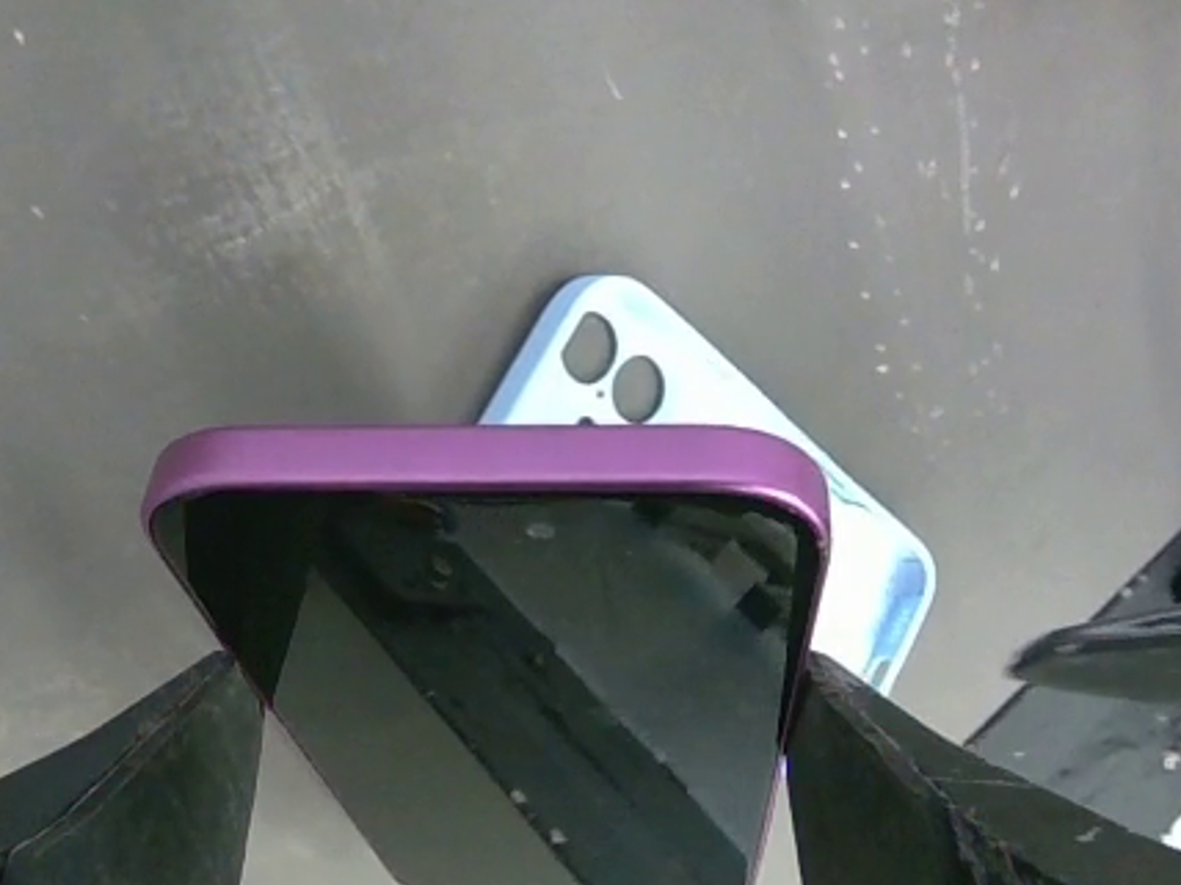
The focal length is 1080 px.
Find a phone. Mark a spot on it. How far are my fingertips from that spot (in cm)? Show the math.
Where the fingertips would meet: pixel (520, 681), depth ≈ 14.9 cm
Phone: pixel (528, 638), depth ≈ 12.7 cm
Forward = object depth − fingertip depth = 12.7 − 14.9 = -2.2 cm
Right of the fingertips ≈ 0.1 cm
Down from the fingertips ≈ -0.8 cm
Straight-line distance = √(forward² + right² + down²) = √((-2.2)² + 0.1² + (-0.8)²) = 2.3 cm
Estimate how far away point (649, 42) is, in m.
0.24
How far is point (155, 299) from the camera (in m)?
0.20
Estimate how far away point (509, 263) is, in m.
0.23
